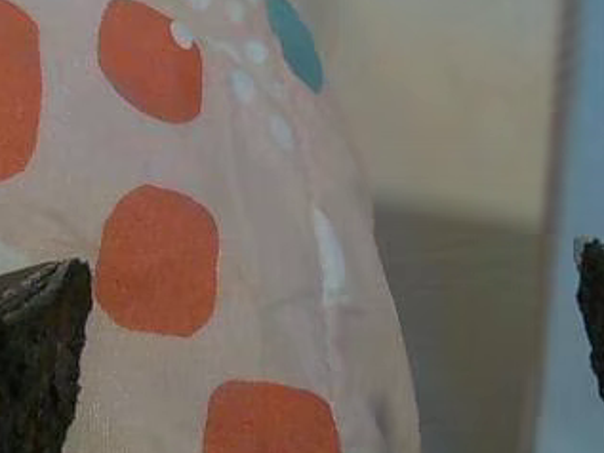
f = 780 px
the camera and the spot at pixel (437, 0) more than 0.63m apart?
No.
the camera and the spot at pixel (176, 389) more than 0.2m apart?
No.
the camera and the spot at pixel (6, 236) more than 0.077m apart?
Yes.
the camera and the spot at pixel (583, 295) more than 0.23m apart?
No.
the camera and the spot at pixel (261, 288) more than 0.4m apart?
No.
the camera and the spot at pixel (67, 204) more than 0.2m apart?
No.
